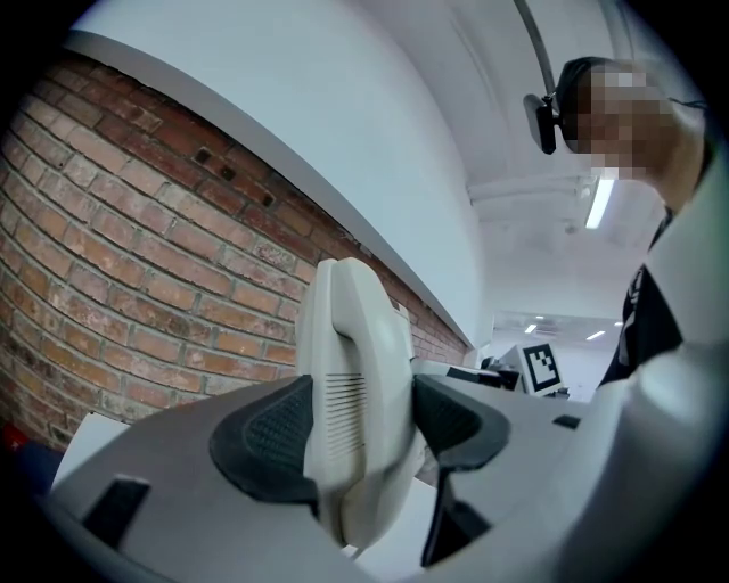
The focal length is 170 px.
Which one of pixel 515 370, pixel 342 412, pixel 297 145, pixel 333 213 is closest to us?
pixel 342 412

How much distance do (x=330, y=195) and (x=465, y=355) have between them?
293.0cm

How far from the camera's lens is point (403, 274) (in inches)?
27.72

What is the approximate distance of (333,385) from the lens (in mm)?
84

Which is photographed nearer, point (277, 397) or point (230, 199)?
point (277, 397)

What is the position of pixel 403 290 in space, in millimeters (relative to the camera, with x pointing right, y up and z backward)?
(205, 3, -861)

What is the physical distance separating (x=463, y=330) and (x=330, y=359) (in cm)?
163.5

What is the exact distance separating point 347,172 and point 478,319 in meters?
2.50

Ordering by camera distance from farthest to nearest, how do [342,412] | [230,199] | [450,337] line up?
[450,337] → [230,199] → [342,412]

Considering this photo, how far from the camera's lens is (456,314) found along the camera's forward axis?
1.17 metres

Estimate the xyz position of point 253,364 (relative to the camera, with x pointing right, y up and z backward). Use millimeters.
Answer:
(-276, -184, -370)

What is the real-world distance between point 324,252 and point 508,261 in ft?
9.72

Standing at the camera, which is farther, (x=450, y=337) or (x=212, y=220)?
(x=450, y=337)

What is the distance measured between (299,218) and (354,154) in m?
0.23

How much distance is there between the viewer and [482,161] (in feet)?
4.53

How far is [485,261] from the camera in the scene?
2.44 metres

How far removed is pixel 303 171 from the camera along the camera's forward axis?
326 mm

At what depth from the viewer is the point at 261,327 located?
0.39 meters

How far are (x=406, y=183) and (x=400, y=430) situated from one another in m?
0.72

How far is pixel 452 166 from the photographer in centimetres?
113.8

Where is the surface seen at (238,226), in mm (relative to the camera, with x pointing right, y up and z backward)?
(-291, 153, -336)

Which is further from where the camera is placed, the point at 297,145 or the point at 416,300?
the point at 416,300

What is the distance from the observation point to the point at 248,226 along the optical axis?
13.88 inches
